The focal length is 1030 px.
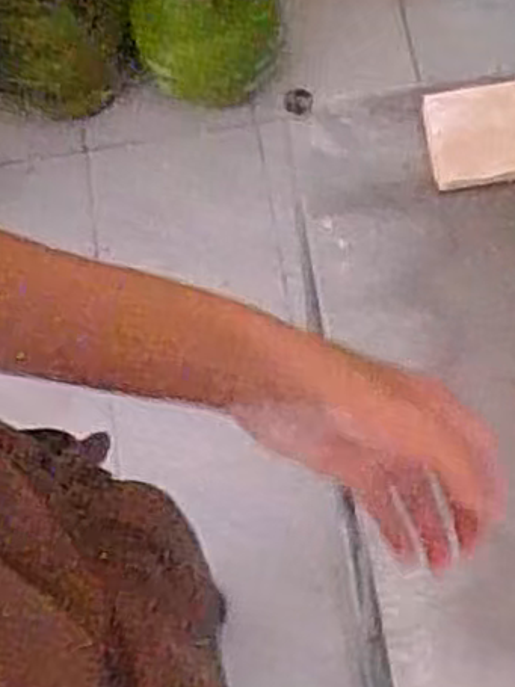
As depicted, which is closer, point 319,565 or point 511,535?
point 511,535

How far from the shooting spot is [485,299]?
2.622ft

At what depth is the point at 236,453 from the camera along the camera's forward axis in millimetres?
1551

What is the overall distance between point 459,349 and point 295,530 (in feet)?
2.623

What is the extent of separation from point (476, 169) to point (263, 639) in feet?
3.104

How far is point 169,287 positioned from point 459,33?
1.665m

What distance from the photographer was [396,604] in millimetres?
728

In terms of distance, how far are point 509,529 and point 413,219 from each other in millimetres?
255

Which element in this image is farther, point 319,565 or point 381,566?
point 319,565

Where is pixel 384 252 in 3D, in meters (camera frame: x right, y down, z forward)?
(0.102, -0.073, 0.821)

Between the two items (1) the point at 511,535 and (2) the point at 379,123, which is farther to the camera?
(2) the point at 379,123

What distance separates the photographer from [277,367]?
47.2 cm

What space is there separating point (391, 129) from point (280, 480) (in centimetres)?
79.8

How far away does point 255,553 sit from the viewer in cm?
156.1

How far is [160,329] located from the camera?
47.6 cm

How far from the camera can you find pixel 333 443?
47.9 cm

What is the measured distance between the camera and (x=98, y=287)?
0.477 meters

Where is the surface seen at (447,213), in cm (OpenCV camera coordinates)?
(15.3, -10.5, 81.8)

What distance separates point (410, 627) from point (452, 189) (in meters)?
0.347

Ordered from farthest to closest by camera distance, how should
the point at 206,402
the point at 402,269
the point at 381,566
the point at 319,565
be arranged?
1. the point at 319,565
2. the point at 402,269
3. the point at 381,566
4. the point at 206,402

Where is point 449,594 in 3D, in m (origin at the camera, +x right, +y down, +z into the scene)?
(0.137, 0.178, 0.728)

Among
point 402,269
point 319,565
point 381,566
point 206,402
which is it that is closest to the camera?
point 206,402

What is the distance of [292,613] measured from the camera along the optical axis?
1550 millimetres
